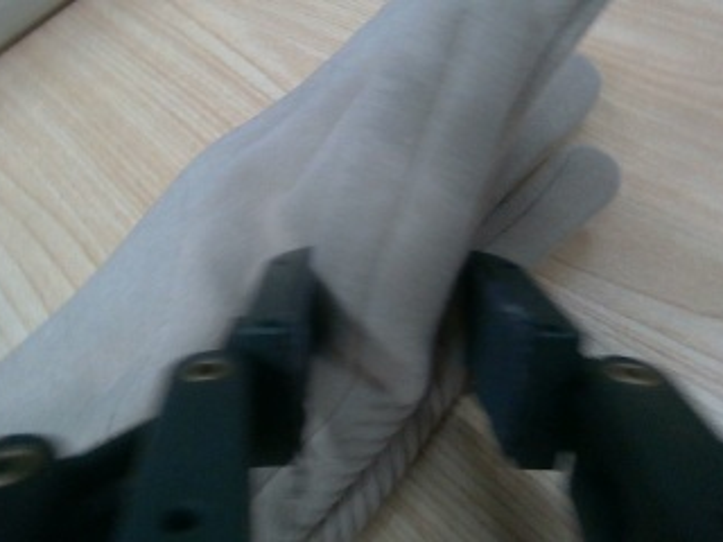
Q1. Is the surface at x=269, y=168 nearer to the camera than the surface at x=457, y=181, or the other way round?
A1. The surface at x=457, y=181, it seems.

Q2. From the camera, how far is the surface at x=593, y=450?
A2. Roughly 6.5 centimetres.

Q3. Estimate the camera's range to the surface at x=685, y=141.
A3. Approximately 13.0 centimetres.

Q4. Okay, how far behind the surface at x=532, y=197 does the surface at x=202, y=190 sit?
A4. Roughly 2.7 centimetres.

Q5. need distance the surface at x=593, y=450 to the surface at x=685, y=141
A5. It comes to 10.2 centimetres.

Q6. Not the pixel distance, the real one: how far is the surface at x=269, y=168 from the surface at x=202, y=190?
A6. approx 2.1 centimetres

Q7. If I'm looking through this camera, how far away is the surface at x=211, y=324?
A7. The surface at x=211, y=324 sits about 10.8 centimetres away.

